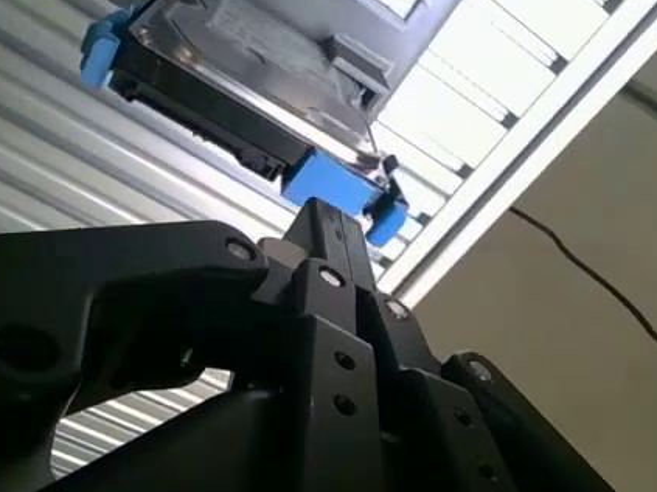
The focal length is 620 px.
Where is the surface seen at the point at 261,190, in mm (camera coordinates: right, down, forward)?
(-42, -35, 382)

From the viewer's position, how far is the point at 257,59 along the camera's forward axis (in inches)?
8.82

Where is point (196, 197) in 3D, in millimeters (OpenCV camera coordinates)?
(-83, -30, 383)

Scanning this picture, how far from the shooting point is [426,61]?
0.345 metres

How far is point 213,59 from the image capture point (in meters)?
0.198

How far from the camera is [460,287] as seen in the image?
1428 millimetres

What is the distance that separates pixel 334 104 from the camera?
23.8 centimetres

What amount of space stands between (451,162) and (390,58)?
0.079 meters

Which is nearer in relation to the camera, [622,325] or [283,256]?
[283,256]

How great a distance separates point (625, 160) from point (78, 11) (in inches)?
46.83

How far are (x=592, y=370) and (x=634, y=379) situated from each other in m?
0.123

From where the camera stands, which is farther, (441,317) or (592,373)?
(592,373)

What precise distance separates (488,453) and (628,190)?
4.449ft

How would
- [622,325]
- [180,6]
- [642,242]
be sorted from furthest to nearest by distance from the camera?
1. [622,325]
2. [642,242]
3. [180,6]

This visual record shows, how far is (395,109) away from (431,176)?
0.050 m

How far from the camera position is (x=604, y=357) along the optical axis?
1570 millimetres

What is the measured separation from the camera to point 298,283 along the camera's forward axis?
4.55 inches

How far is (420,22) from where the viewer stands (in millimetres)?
327

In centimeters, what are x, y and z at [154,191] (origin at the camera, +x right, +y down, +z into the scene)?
(-10.9, -3.4, 38.0)

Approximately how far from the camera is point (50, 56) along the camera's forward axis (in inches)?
13.04

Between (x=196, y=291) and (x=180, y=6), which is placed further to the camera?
(x=180, y=6)

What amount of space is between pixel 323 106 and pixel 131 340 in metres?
0.151

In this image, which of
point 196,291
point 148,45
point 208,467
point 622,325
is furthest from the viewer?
point 622,325
